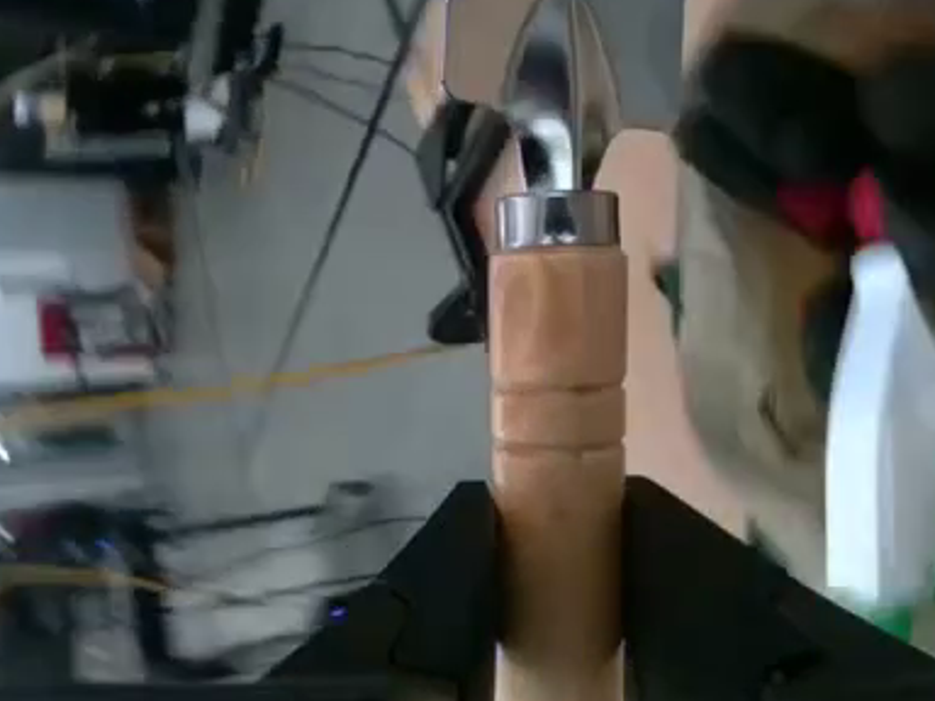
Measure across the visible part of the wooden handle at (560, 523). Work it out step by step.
Actual span: about 1.4 cm
Endpoints: (502, 523), (619, 523)
Apparent span = 619 - 502 = 117 px
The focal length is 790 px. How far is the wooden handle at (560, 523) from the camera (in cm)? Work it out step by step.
Distance = focal length * actual span / apparent span = 790 * 1.4 / 117 = 9.5 cm
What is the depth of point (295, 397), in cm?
400.1
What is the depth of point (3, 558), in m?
2.609
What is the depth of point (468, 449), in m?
2.469
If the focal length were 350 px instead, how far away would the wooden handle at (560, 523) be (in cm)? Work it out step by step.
Distance = focal length * actual span / apparent span = 350 * 1.4 / 117 = 4.2 cm
